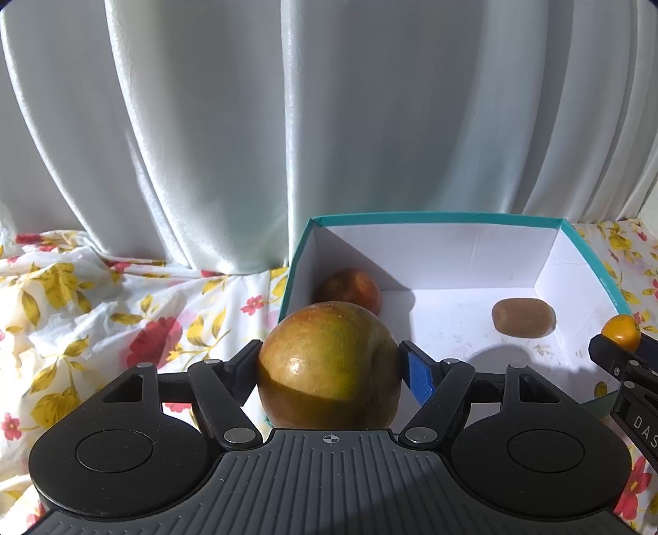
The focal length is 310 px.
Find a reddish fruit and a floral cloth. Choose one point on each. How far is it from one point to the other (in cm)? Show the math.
Reddish fruit: pixel (352, 288), depth ≈ 30.1 cm
Floral cloth: pixel (103, 313), depth ≈ 30.8 cm
Gap across the image ≈ 30.8 cm
Depth gap = 30.8 − 30.1 = 0.7 cm
Straight-line distance = √(gap across the image² + depth gap²) = √(30.8² + 0.7²) = 30.8 cm
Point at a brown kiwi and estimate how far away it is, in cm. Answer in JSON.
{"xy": [523, 318], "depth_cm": 28.0}
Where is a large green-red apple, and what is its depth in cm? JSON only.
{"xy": [329, 366], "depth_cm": 10.2}
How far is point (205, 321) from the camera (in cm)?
35.7
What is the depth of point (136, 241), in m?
0.37
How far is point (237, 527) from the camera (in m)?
0.04
